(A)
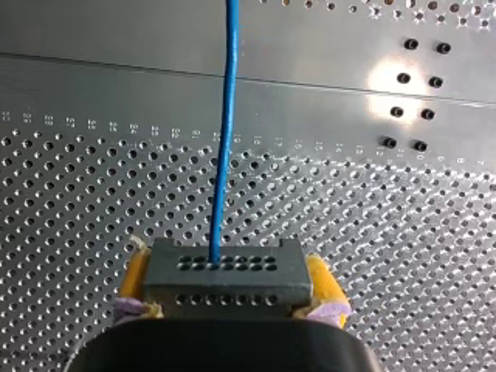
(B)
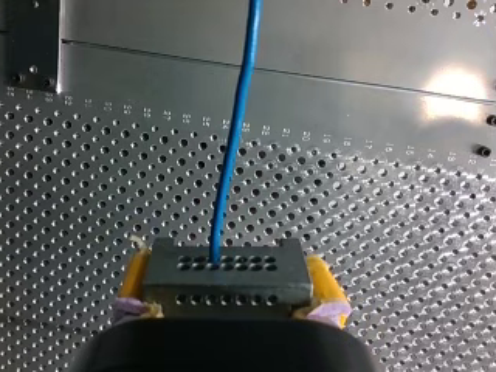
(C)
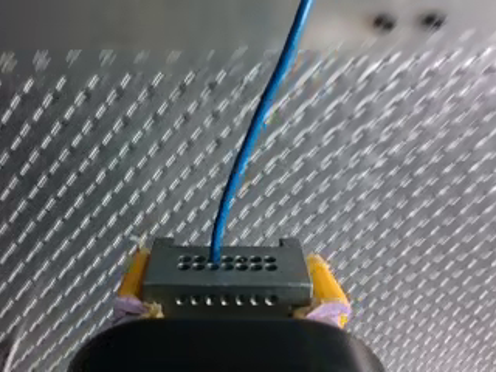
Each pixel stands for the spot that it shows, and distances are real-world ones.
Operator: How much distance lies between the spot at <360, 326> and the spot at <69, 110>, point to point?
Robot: ~31.6 cm
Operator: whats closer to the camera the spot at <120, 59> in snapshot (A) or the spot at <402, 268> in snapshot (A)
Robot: the spot at <120, 59> in snapshot (A)
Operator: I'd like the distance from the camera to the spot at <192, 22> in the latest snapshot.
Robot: It's 27.4 cm away.
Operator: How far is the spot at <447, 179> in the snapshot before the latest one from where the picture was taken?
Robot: It's roughly 46.9 cm from the lens.
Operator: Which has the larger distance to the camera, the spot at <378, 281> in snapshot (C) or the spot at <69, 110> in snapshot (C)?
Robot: That would be the spot at <378, 281> in snapshot (C).
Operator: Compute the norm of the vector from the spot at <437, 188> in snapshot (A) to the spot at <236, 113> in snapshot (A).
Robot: Straight line: 21.5 cm.
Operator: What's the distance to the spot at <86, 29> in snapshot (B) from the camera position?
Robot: The camera is 44.2 cm from the spot at <86, 29> in snapshot (B).
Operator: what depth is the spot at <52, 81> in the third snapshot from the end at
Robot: Maybe 42.5 cm.
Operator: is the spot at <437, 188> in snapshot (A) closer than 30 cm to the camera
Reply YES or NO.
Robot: NO
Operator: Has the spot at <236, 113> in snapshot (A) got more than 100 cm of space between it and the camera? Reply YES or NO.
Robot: NO
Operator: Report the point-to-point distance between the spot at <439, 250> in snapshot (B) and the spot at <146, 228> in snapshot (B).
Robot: Around 30.6 cm.
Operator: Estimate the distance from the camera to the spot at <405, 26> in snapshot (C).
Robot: I'd say 28.9 cm.
